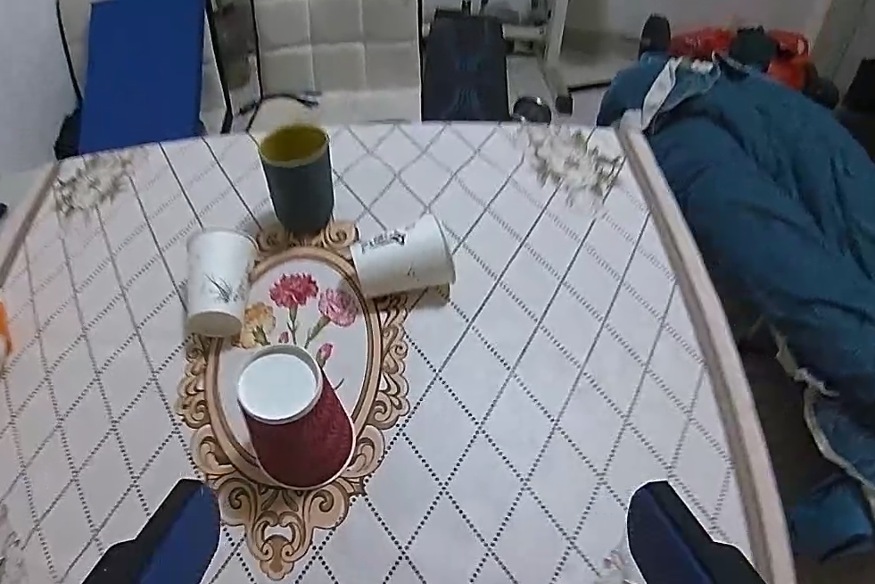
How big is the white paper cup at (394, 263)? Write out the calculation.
True span ≈ 9.4 cm
Opposite edges: (357, 276), (448, 246)
Apparent span = sqrt((448 - 357)^2 + (276 - 246)^2) = 96 px
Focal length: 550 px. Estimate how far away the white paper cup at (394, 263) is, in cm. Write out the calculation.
Distance from the camera = focal length * true span / apparent span = 550 * 9.4 / 96 = 53.9 cm
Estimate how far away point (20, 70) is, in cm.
92.4
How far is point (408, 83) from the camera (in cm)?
117.4
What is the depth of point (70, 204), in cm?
63.8
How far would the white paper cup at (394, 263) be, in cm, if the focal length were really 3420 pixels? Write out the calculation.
Distance from the camera = focal length * true span / apparent span = 3420 * 9.4 / 96 = 334.9 cm
